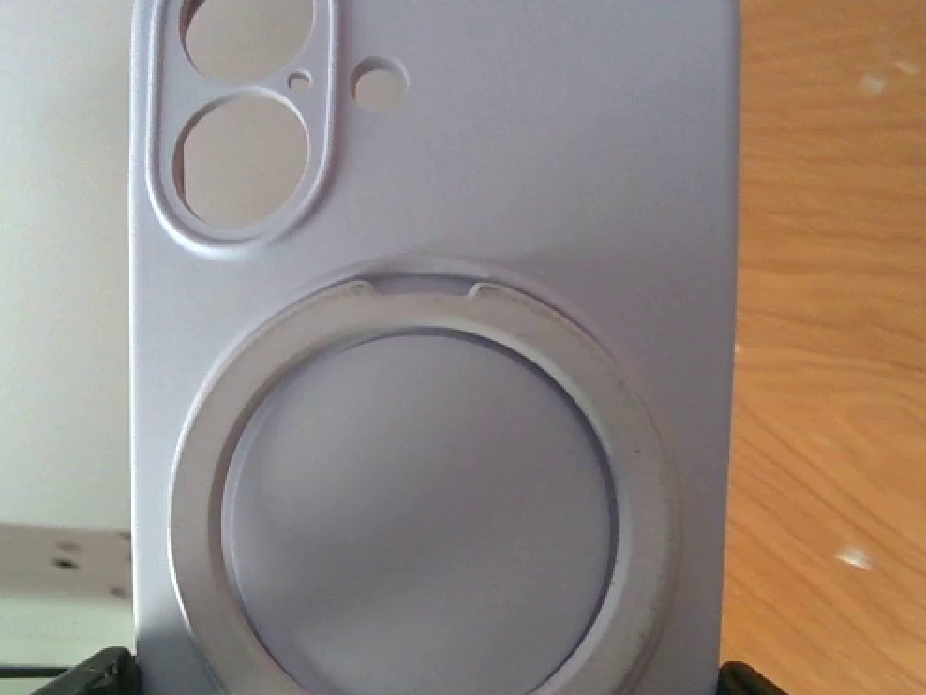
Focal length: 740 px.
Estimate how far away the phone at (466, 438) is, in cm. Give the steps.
True size ≈ 7.0 cm
Edges: (134, 438), (728, 438)
Size in pixels = 728 − 134 = 594 px
Distance from the camera = focal length × true size / size in pixels = 740 × 7.0 / 594 = 8.7 cm
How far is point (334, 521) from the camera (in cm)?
8.6
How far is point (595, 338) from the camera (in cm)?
8.5
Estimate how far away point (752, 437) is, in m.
0.230
